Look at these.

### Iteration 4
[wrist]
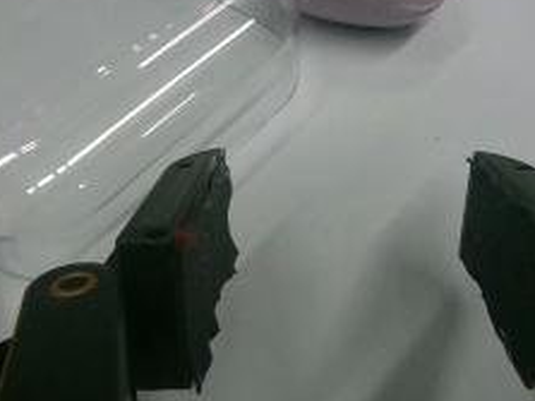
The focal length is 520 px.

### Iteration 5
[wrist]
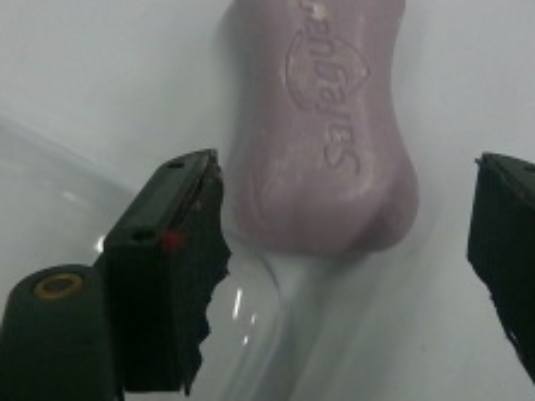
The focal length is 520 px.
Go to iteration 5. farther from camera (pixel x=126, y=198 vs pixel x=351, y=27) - pixel x=126, y=198
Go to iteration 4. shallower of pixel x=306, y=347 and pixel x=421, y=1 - pixel x=306, y=347

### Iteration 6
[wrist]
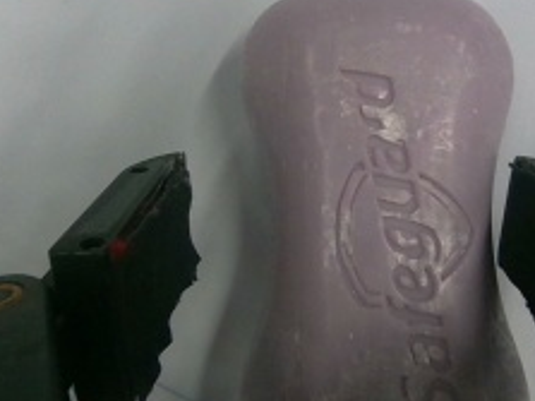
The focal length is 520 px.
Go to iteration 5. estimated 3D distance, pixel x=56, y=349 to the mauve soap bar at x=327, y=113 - 9.1 cm

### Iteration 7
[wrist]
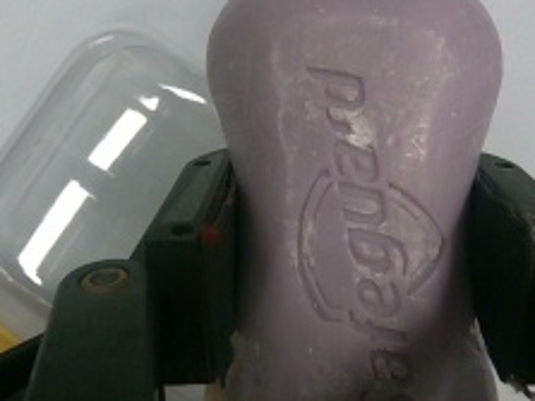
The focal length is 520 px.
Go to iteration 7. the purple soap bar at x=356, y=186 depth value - 7.1 cm

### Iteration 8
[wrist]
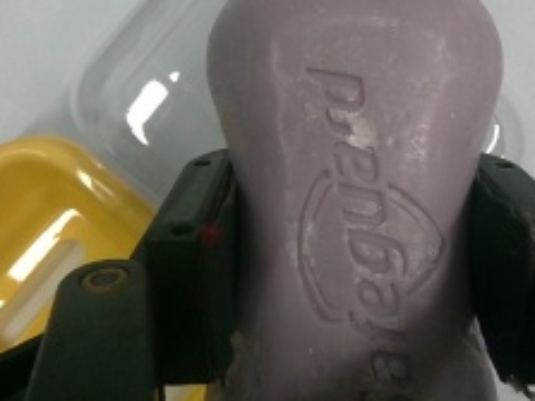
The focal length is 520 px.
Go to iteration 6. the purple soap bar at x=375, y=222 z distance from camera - 7.3 cm
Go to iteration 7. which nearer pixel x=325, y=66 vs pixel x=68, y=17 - pixel x=325, y=66
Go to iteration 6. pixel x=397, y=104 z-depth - 8.2 cm
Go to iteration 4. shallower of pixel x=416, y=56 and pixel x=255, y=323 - pixel x=255, y=323
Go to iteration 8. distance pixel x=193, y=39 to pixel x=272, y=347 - 13.7 cm
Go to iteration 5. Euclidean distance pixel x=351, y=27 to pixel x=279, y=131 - 3.5 cm
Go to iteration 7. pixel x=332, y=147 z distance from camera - 7.1 cm
